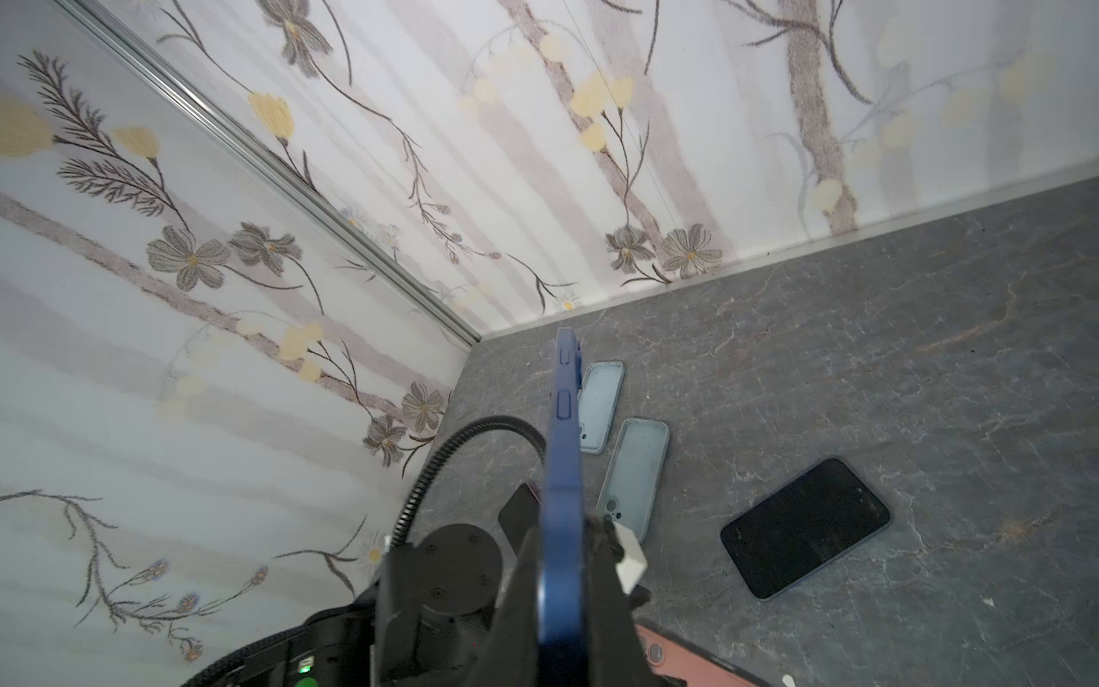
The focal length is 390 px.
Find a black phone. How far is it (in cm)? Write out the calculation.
Location: (826, 511)
Opposite edges: (737, 567), (866, 486)
Apparent size = sqrt((866 - 737)^2 + (567 - 486)^2) = 152 px
Actual size: about 14.5 cm
Depth = focal length * actual size / apparent size = 390 * 14.5 / 152 = 37.2 cm
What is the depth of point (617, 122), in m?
0.548
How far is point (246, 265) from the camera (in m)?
0.679
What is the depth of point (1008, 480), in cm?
32.7
